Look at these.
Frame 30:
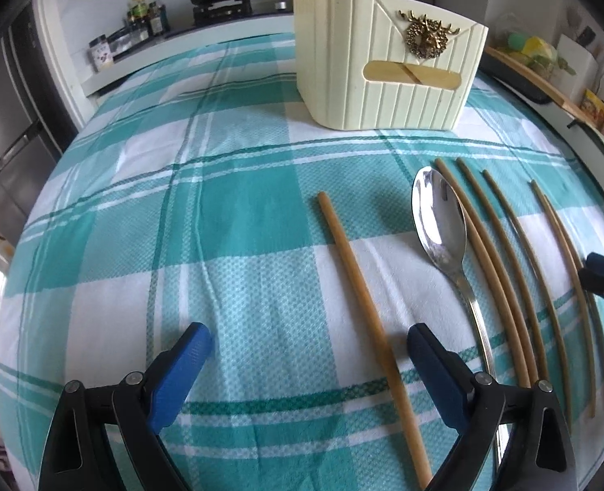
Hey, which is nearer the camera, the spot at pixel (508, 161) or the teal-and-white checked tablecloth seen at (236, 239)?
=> the teal-and-white checked tablecloth seen at (236, 239)
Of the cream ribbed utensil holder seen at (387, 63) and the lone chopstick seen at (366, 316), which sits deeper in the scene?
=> the cream ribbed utensil holder
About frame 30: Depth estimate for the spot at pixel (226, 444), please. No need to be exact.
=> 8 centimeters
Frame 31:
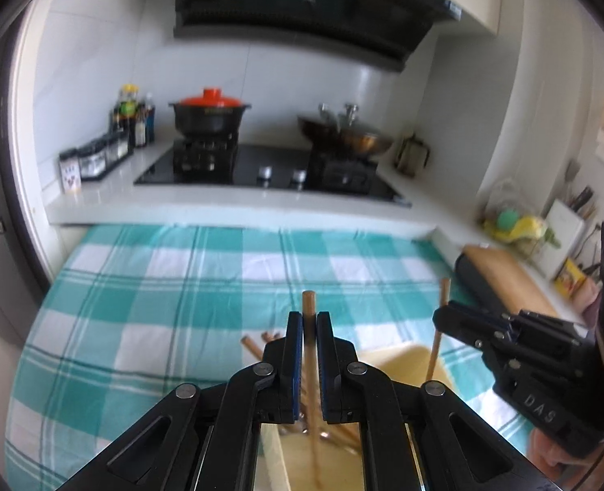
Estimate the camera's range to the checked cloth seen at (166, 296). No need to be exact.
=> 34 centimeters
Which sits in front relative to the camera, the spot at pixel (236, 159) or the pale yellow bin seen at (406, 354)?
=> the pale yellow bin seen at (406, 354)
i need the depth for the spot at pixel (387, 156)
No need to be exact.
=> 107 centimeters
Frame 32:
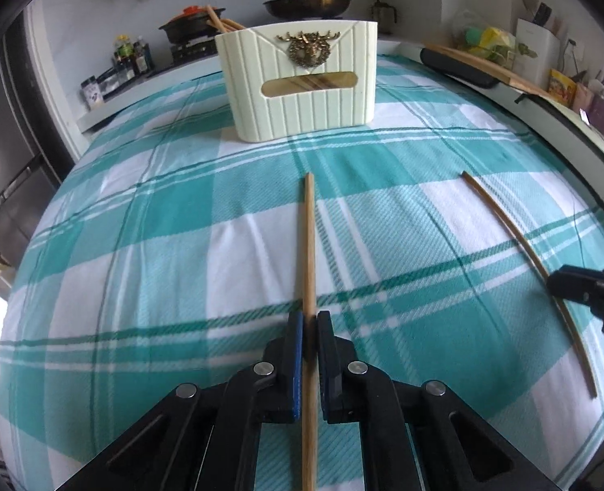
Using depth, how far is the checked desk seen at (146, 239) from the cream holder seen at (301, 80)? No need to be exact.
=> 20 centimeters
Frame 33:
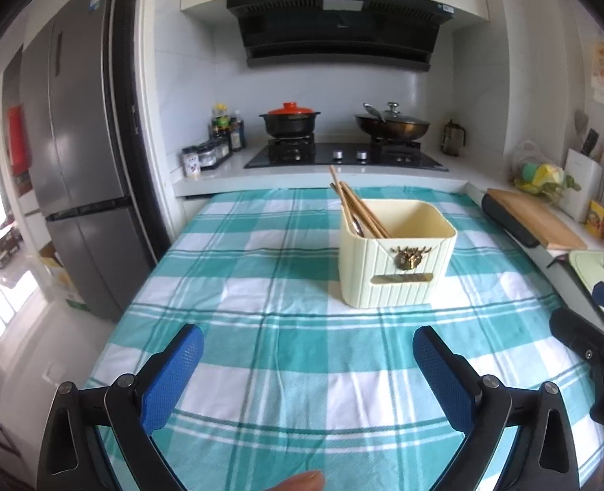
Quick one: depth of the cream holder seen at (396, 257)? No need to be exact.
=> 31 centimeters
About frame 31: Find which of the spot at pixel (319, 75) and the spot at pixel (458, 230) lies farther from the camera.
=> the spot at pixel (319, 75)
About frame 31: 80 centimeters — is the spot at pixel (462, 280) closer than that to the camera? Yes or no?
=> yes
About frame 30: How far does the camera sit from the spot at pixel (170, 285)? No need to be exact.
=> 13 centimeters
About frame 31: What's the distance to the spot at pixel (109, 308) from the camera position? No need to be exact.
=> 29 centimeters
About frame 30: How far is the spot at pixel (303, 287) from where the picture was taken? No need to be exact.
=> 12 centimeters
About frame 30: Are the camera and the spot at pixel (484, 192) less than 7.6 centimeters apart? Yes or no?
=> no
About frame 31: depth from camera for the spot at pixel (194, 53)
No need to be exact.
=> 68 centimeters
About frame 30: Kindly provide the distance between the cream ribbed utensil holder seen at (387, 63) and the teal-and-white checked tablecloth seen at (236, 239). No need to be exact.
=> 17 centimeters
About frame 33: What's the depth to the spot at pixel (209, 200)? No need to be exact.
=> 77 centimeters
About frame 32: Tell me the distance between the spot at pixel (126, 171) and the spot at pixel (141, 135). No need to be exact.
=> 13 centimeters
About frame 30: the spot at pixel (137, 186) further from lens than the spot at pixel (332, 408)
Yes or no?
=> yes
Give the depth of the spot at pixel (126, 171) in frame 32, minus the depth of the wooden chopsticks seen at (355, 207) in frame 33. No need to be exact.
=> -13 centimeters
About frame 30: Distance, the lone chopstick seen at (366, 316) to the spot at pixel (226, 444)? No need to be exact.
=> 9 centimeters
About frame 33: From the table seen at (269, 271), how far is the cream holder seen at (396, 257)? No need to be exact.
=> 24 centimeters
